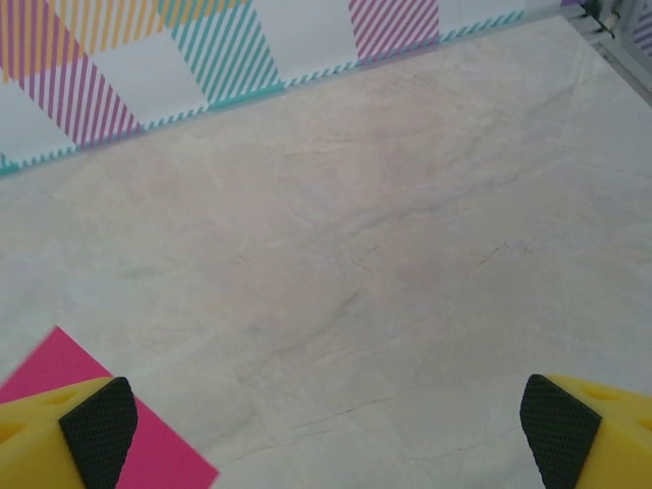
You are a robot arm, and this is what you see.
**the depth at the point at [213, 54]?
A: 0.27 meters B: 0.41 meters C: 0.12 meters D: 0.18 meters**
B

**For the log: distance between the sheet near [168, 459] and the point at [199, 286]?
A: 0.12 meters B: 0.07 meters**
A

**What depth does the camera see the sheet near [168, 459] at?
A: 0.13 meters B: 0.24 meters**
B

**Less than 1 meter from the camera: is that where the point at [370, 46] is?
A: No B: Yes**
B

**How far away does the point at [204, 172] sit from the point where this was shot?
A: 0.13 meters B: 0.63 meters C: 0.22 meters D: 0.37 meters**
D

